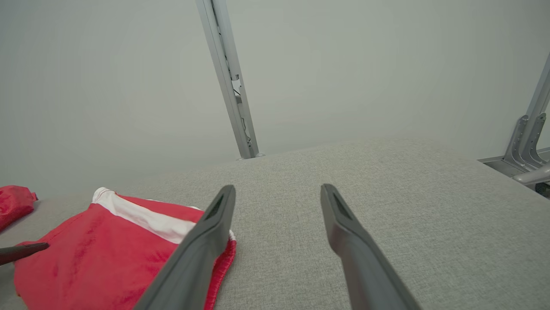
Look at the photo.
Operator: Of the metal post at 227,78 and the spot at pixel 459,287, which has the smaller depth?
a. the spot at pixel 459,287 b. the metal post at 227,78
Robot: a
Operator: The spot at pixel 366,236 is how far from the camera?
a. 13.5 cm b. 47.5 cm c. 7.2 cm d. 25.3 cm
Robot: c
Operator: How far do you reckon the metal post at 227,78 is from the spot at pixel 437,76?
a. 62.6 cm b. 29.7 cm c. 14.1 cm d. 131.9 cm
Robot: a
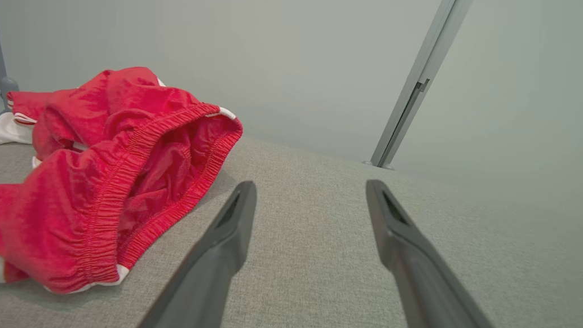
Operator: Of the garment at 104,172 and the spot at pixel 471,261, which has the smaller depth?
a. the spot at pixel 471,261 b. the garment at 104,172
Robot: b
Operator: The spot at pixel 188,107 is how far from the camera?
a. 13.1 cm b. 9.2 cm c. 26.2 cm d. 18.5 cm
Robot: c
Operator: How far do you reckon the spot at pixel 103,260 is from the garment at 104,172?
a. 6.3 cm b. 3.6 cm
Robot: a
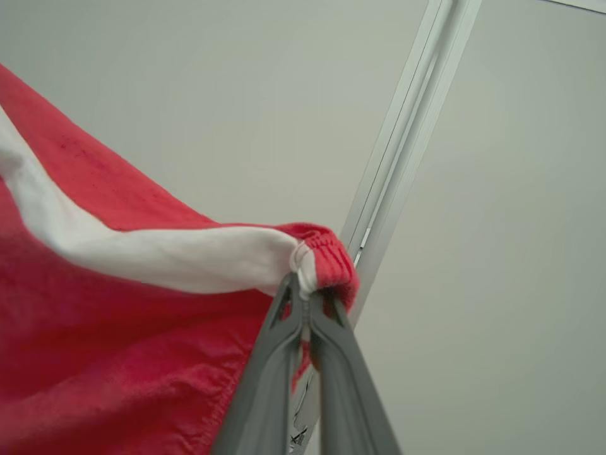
Operator: The spot at pixel 456,196 is how far from the camera?
a. 90.0 cm b. 193.8 cm c. 41.8 cm
Robot: c
Operator: How far do you reckon the spot at pixel 33,28 is from the spot at pixel 541,413?
a. 24.8 cm b. 97.6 cm c. 12.5 cm d. 49.2 cm
Robot: b
